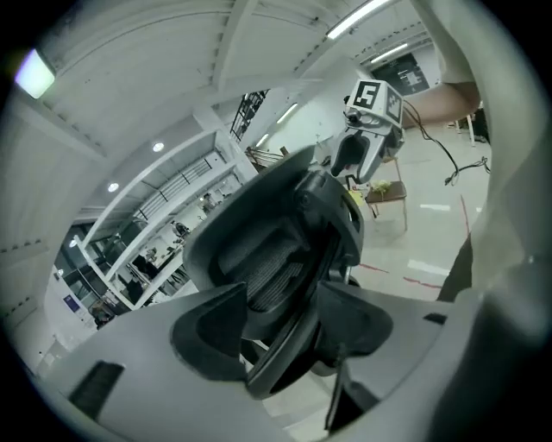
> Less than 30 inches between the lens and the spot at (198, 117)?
No.
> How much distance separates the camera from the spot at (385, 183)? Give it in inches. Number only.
43.8
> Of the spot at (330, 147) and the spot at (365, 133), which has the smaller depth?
spot at (365, 133)
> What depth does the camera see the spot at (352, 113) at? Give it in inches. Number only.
8.3
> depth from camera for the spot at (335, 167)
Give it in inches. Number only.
10.6
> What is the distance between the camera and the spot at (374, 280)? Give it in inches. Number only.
37.8
